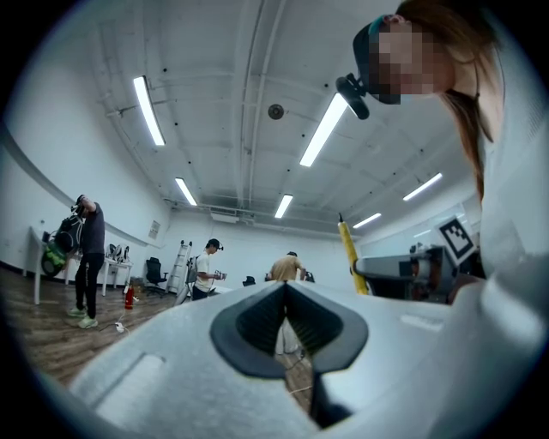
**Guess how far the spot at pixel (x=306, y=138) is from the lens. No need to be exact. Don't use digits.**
Two hundred eighteen centimetres.

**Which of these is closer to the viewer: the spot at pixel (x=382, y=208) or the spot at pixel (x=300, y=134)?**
The spot at pixel (x=300, y=134).

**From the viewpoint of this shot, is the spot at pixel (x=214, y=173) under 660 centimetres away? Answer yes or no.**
Yes.

